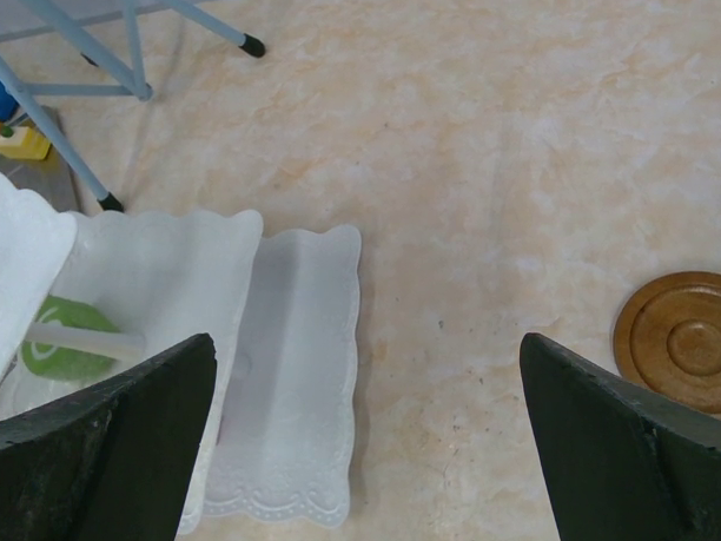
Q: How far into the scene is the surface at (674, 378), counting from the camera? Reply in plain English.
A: It's roughly 34.7 centimetres from the lens.
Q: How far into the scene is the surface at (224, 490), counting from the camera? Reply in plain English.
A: It's roughly 43.1 centimetres from the lens.
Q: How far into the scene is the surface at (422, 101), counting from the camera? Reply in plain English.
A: It's roughly 49.5 centimetres from the lens.
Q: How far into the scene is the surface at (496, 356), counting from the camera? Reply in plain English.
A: It's roughly 39.9 centimetres from the lens.
